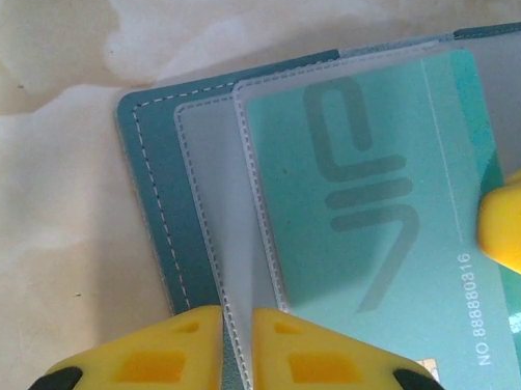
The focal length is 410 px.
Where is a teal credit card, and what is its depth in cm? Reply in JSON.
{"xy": [378, 164], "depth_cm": 9.6}
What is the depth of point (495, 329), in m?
0.096
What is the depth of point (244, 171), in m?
0.096
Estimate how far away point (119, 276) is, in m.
0.090
